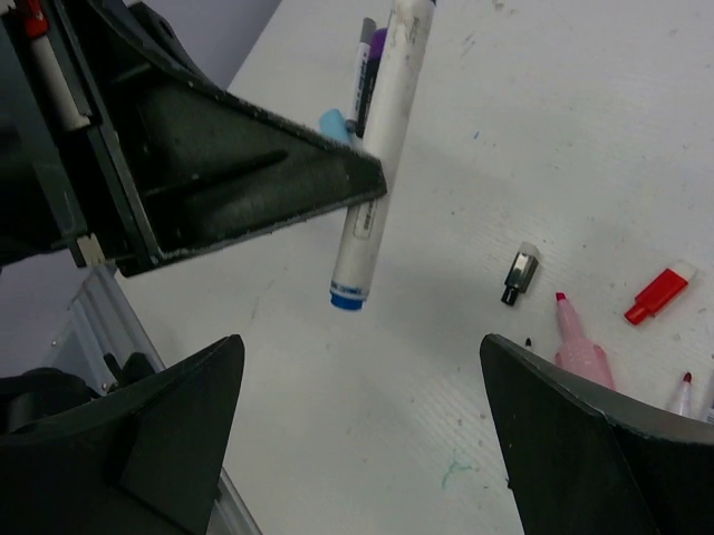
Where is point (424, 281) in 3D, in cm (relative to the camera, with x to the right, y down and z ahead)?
(4.3, 0.5, 32.3)

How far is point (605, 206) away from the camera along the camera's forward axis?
26.9cm

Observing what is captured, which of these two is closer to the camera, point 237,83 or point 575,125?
point 575,125

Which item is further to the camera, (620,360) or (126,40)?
(620,360)

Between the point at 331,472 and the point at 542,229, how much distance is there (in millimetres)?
228

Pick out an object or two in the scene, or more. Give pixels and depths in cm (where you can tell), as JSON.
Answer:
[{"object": "black cap", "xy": [519, 272], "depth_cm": 27.7}, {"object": "red cap", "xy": [658, 292], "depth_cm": 23.3}, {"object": "highlighter", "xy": [578, 346], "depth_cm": 24.5}, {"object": "purple-capped pen", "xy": [375, 46]}]

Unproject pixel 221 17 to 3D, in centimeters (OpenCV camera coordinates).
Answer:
(-18.0, -32.1, 54.1)

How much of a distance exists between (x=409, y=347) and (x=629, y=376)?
5.39 inches

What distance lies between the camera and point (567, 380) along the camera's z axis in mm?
100

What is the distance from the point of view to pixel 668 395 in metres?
0.227

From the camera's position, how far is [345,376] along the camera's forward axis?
33.9 cm

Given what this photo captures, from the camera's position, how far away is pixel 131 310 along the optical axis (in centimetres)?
52.9

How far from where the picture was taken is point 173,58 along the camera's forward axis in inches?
6.23

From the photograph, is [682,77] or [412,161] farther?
[412,161]

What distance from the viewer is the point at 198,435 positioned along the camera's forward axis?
4.29 inches

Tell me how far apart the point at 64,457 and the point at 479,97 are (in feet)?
1.148

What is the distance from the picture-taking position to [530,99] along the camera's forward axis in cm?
31.7

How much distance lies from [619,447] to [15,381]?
1.316 ft
